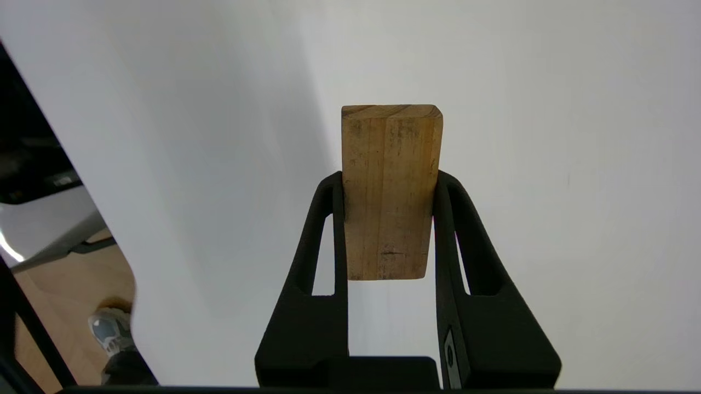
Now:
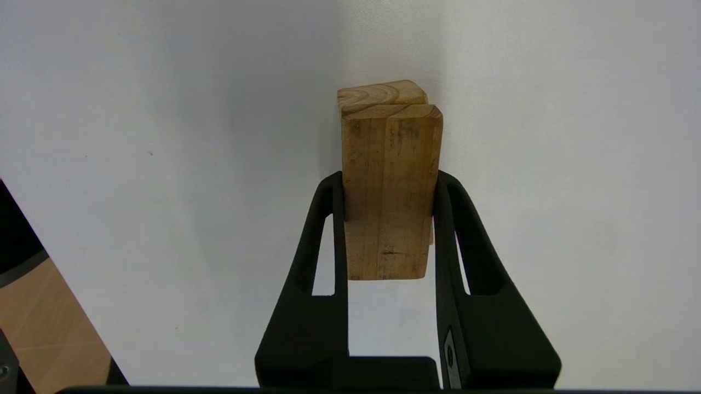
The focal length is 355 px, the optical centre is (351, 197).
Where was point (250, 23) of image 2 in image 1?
out of view
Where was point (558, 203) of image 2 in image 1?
out of view
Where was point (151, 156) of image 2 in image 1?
out of view
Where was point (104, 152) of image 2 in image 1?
out of view
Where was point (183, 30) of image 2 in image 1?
out of view
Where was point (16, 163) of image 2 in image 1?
out of view
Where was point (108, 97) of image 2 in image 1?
out of view
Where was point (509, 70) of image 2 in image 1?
out of view
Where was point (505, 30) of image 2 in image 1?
out of view
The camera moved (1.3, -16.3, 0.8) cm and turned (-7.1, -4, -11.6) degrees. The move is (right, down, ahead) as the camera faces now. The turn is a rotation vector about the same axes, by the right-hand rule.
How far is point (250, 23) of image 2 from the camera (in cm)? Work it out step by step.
Match in image 1: out of view, so can't triangulate
Depth ≈ 11.7 cm
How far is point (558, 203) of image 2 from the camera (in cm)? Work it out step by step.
Match in image 1: out of view, so can't triangulate
Depth ≈ 15.8 cm
